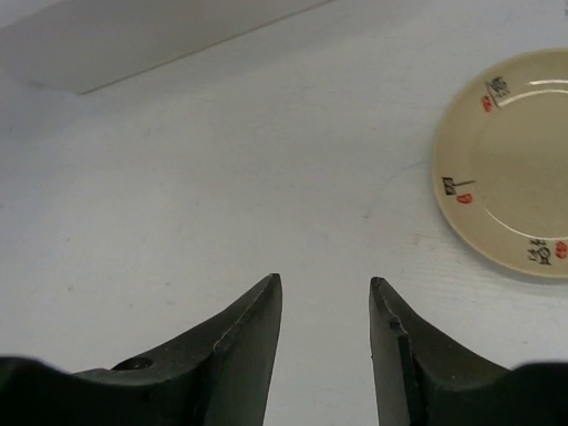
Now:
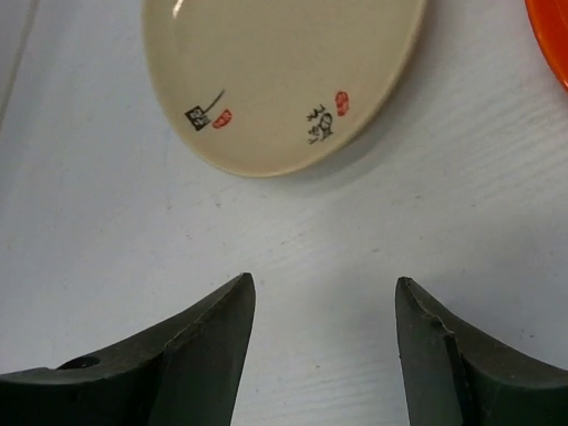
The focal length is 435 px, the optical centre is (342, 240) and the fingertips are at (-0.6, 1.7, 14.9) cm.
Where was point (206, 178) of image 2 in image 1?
[416, 220]
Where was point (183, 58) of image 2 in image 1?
[459, 144]
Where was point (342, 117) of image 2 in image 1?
[558, 258]
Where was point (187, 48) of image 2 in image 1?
[465, 138]
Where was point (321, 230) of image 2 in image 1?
[492, 308]
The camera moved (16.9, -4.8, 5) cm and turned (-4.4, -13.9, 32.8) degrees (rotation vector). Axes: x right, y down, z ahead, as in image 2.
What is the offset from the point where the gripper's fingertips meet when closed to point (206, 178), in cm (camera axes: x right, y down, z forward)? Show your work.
Same point in image 1: (416, 220)
Lens distortion: small
Corrected for the turn = (416, 220) rotated by (4.4, 13.9, -32.8) degrees = (492, 114)
Disparity in x = 492 - 206 = 286 px
Pixels from centre = 492 - 342 = 150 px
Depth = (focal length · move right - pixels from centre · move ahead) / disparity = (435 · 16.9 - 150 · 5) / 286 = (7351.5 - 750) / 286 = 6601.5 / 286 = 23.1 cm
Right of the camera = (x - centre x) · depth / focal length = (206 - 342) · 23.1 / 435 = -7.2 cm
Down from the camera = (y - centre y) · depth / focal length = (178 - 240) · 23.1 / 435 = -3.3 cm
Offset = (right, down, depth) - fingertips = (-7.2, -3.3, 23.1) - (-0.6, 1.7, 14.9) = (-6.6, -5.0, 8.2) cm
Is that point where the fingertips would close? no
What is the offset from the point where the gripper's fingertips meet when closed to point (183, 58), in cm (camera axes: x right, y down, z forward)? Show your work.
Same point in image 1: (459, 144)
Lens distortion: small
Corrected for the turn = (459, 144) rotated by (4.4, 13.9, -32.8) degrees = (489, 15)
Disparity in x = 489 - 183 = 306 px
Pixels from centre = 489 - 342 = 147 px
Depth = (focal length · move right - pixels from centre · move ahead) / disparity = (435 · 16.9 - 147 · 5) / 306 = (7351.5 - 735) / 306 = 6616.5 / 306 = 21.6 cm
Right of the camera = (x - centre x) · depth / focal length = (183 - 342) · 21.6 / 435 = -7.9 cm
Down from the camera = (y - centre y) · depth / focal length = (58 - 240) · 21.6 / 435 = -9.0 cm
Offset = (right, down, depth) - fingertips = (-7.9, -9.0, 21.6) - (-0.6, 1.7, 14.9) = (-7.3, -10.7, 6.7) cm
Is that point where the fingertips would close? no
